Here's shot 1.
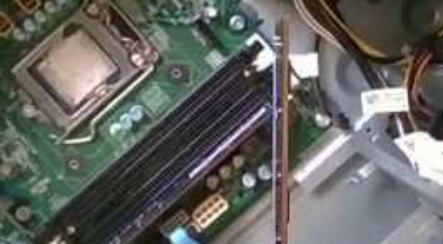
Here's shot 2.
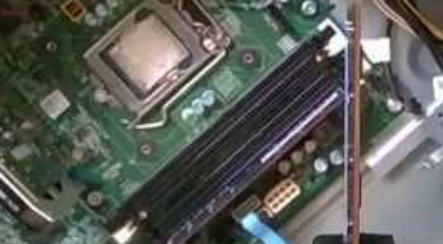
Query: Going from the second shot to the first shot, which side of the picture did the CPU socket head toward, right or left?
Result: left
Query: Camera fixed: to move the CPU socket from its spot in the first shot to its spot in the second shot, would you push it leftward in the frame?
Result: no
